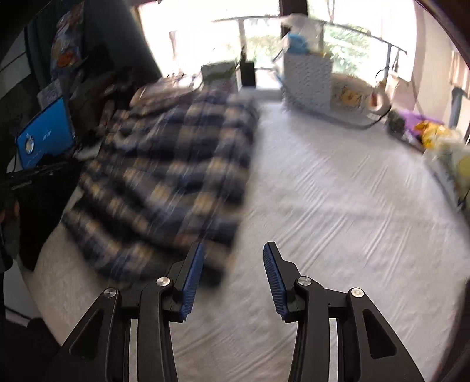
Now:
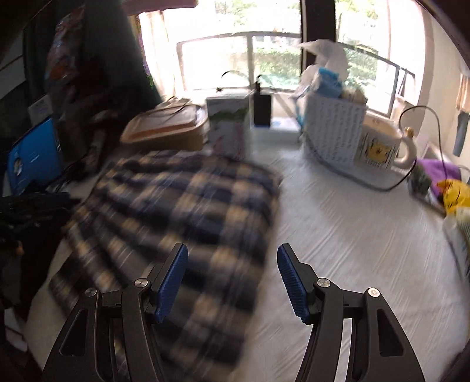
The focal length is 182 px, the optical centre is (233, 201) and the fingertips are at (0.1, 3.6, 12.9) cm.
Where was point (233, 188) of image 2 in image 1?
[225, 113]
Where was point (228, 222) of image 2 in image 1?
[220, 141]
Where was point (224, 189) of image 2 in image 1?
[217, 115]
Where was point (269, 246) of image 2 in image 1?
[252, 159]
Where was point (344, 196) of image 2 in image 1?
[321, 129]
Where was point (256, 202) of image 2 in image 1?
[243, 124]
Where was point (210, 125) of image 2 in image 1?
[204, 86]
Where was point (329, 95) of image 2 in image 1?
[298, 53]
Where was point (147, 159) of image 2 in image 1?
[148, 107]
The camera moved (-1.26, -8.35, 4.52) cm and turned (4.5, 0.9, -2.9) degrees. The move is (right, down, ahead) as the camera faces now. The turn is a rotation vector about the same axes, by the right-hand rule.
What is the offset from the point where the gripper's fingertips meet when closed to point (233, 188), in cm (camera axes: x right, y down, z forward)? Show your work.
In image 1: (225, 113)
Lens distortion: too large to triangulate
Estimated depth ≈ 20.1 cm
Right of the camera = (x − centre x) × depth ÷ focal length = (233 − 233) × 20.1 ÷ 182 = 0.0 cm
Down from the camera = (y − centre y) × depth ÷ focal length = (188 − 201) × 20.1 ÷ 182 = -1.4 cm
From the fingertips = (right, down, depth) − fingertips = (0.0, -1.4, 20.1) − (0.1, 3.6, 12.9) = (-0.1, -5.0, 7.2) cm
Would the fingertips close on that exact spot? no
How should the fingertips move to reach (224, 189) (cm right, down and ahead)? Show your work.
In image 1: (217, 115)
Lens distortion: too large to triangulate
Estimated depth ≈ 19.6 cm
Right of the camera = (x − centre x) × depth ÷ focal length = (224 − 233) × 19.6 ÷ 182 = -1.0 cm
Down from the camera = (y − centre y) × depth ÷ focal length = (189 − 201) × 19.6 ÷ 182 = -1.3 cm
From the fingertips = (right, down, depth) − fingertips = (-1.0, -1.3, 19.6) − (0.1, 3.6, 12.9) = (-1.1, -4.9, 6.7) cm
Would the fingertips close on that exact spot? no
